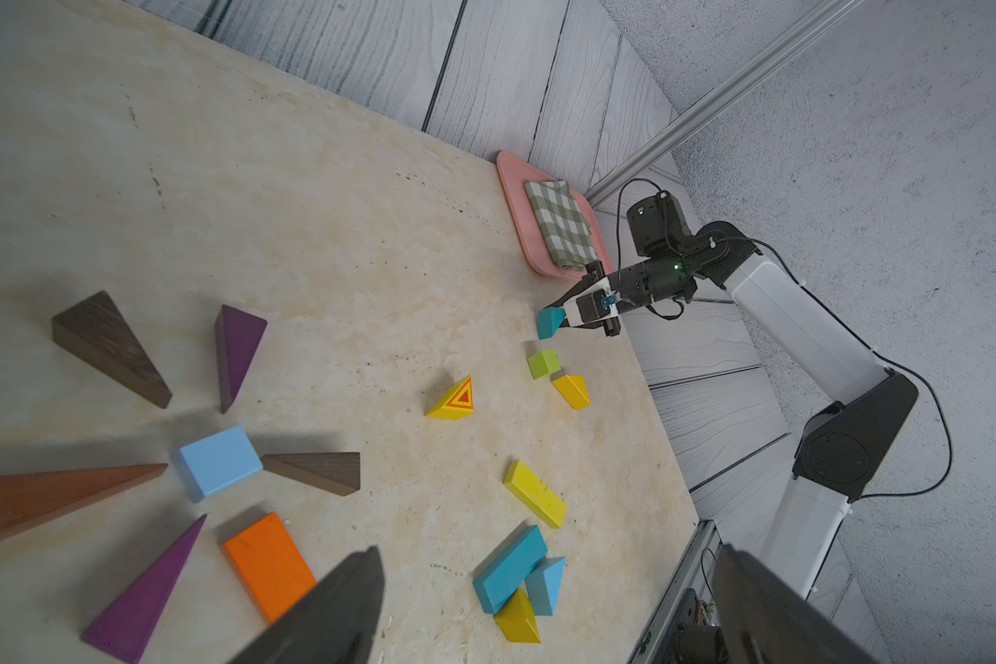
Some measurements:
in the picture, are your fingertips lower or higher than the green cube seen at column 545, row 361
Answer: Lower
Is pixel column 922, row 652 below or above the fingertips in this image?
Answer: Below
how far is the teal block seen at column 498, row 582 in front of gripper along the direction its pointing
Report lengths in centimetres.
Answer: Roughly 15.5 cm
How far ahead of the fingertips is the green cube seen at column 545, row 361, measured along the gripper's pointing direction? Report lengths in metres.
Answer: Roughly 0.373 m
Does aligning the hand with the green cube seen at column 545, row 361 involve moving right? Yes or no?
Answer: Yes
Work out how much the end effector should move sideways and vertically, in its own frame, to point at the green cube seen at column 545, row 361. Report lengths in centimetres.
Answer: 1.0 cm to the right, 14.5 cm down
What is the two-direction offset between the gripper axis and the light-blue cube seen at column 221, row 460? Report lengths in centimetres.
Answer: 18.5 cm to the left, 6.2 cm down
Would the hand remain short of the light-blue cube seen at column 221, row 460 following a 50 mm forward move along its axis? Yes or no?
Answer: Yes
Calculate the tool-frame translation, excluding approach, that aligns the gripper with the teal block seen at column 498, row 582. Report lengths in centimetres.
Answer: 3.7 cm to the left, 24.5 cm down
